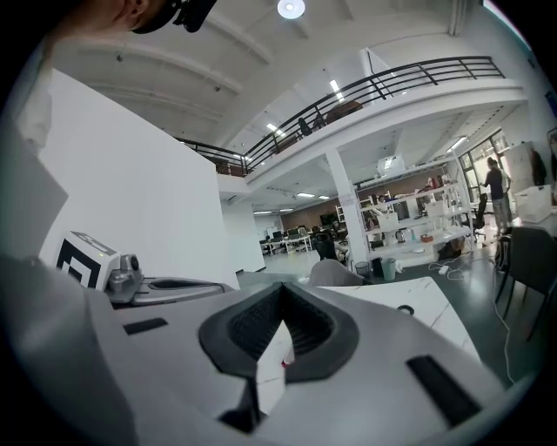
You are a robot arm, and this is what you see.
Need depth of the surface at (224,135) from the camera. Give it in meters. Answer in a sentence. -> The surface at (224,135) sits 4.402 m from the camera.
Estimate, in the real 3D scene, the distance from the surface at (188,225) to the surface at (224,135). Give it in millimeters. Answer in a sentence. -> The real-world distance between the surface at (188,225) and the surface at (224,135) is approximately 4981 mm.
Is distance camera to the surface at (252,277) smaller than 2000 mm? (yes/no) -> no
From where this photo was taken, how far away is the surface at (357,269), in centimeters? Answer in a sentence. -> The distance from the camera to the surface at (357,269) is 189.0 cm.
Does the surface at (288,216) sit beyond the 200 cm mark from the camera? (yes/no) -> yes
